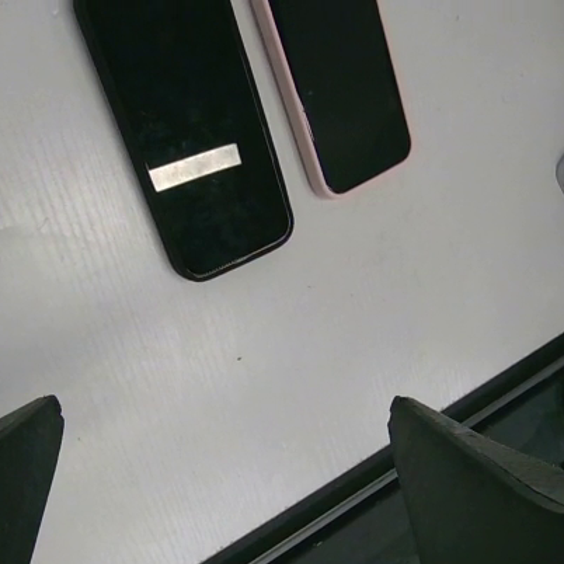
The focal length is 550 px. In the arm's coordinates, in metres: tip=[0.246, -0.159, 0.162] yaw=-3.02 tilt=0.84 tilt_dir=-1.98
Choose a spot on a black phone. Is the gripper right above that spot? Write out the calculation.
Black phone: pixel (329, 49)
Going straight down, the gripper lands at: (84, 330)
Gap right in the image ≈ 0.136 m
Gap up in the image ≈ 0.148 m
Image right, in the arm's axes = (cos(yaw), sin(yaw)) = (cos(-3.02), sin(-3.02)) = (-0.993, -0.121)
Image up, in the arm's axes = (-sin(yaw), cos(yaw)) = (0.121, -0.993)
Move = gap right * image right + gap up * image up = 0.136 * (-0.993, -0.121) + 0.148 * (0.121, -0.993) = (-0.117, -0.163) m
New position = tip + move = (0.246, -0.159) + (-0.117, -0.163) = (0.129, -0.322) m
Distance to move = sqrt((-0.117)^2 + (-0.163)^2) = 0.201 m
Lined up (within 0.02 m)? 0.201 >= 0.02, so no
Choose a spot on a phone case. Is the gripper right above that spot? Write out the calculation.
Phone case: pixel (291, 104)
Going straight down, the gripper lands at: (84, 330)
Gap right in the image ≈ 0.115 m
Gap up in the image ≈ 0.117 m
Image right, in the arm's axes = (cos(yaw), sin(yaw)) = (cos(-3.02), sin(-3.02)) = (-0.993, -0.121)
Image up, in the arm's axes = (-sin(yaw), cos(yaw)) = (0.121, -0.993)
Move = gap right * image right + gap up * image up = 0.115 * (-0.993, -0.121) + 0.117 * (0.121, -0.993) = (-0.100, -0.130) m
New position = tip + move = (0.246, -0.159) + (-0.100, -0.130) = (0.146, -0.289) m
Distance to move = sqrt((-0.100)^2 + (-0.130)^2) = 0.164 m
Lined up (within 0.02 m)? 0.164 >= 0.02, so no
